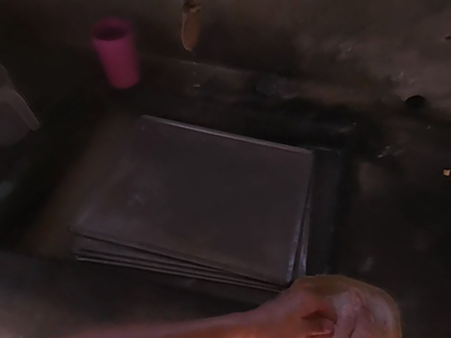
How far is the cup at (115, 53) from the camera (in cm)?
85.1
